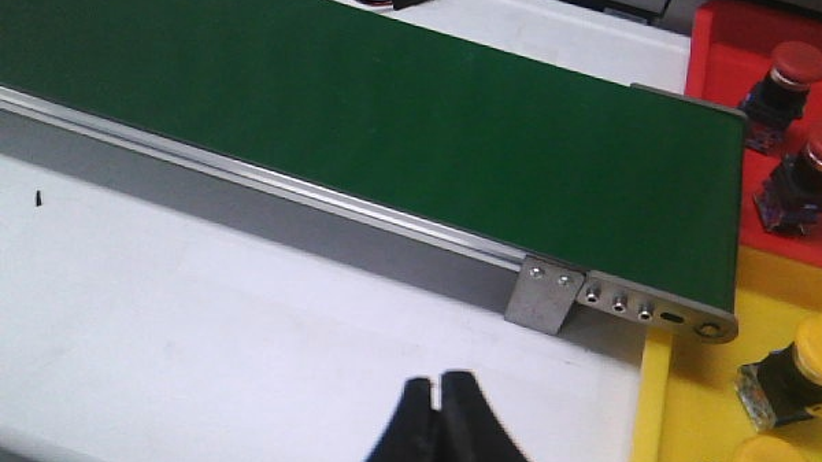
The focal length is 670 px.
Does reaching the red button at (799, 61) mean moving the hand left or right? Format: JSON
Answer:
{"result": "right"}
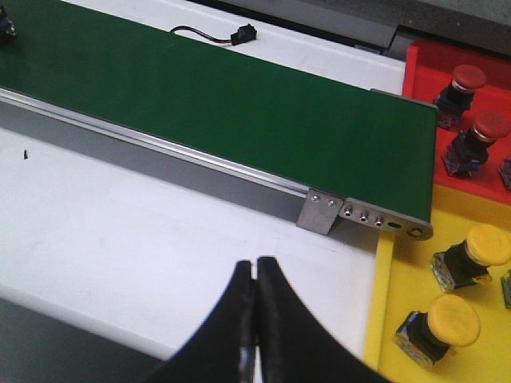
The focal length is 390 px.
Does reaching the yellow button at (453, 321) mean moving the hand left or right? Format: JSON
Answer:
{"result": "right"}
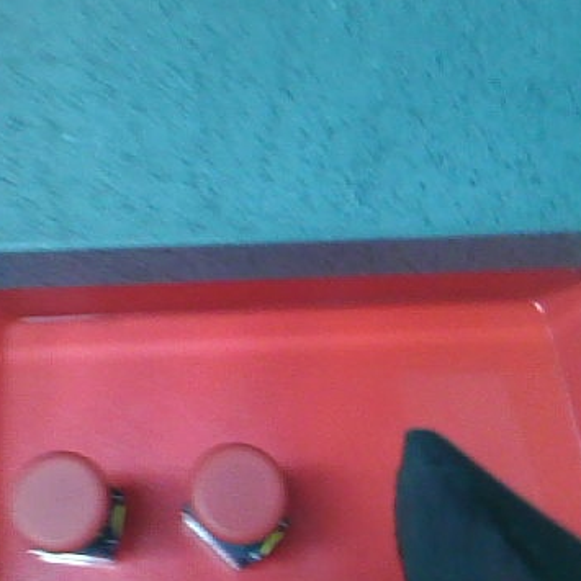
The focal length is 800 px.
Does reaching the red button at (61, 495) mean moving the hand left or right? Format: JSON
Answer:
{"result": "left"}
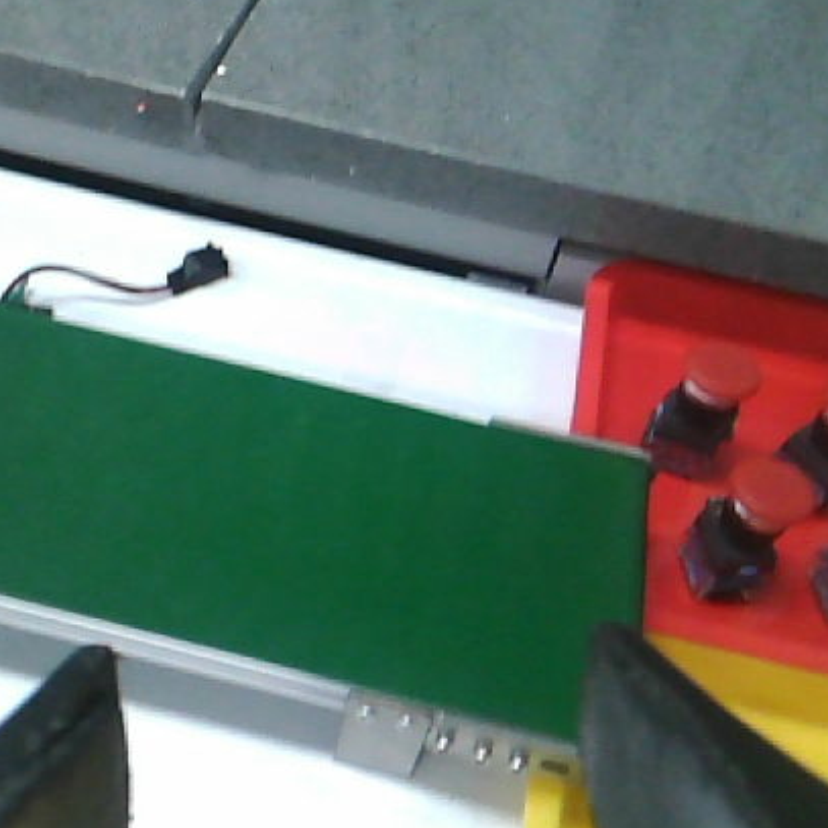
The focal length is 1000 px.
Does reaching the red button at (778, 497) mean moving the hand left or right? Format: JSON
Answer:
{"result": "right"}
